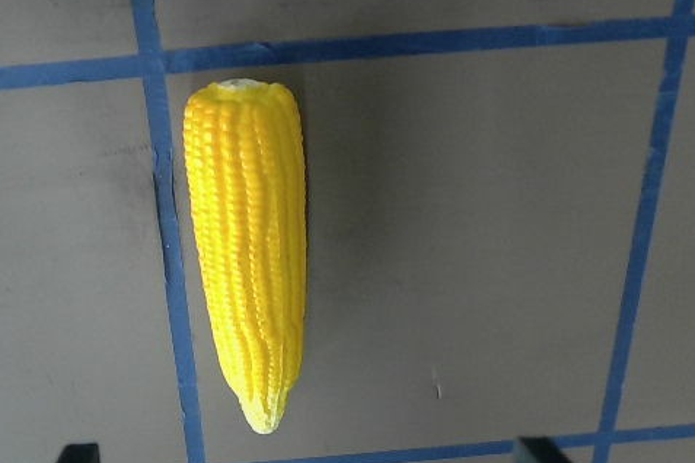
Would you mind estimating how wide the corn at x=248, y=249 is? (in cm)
4.8 cm.
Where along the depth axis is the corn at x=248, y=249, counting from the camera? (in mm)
285 mm.
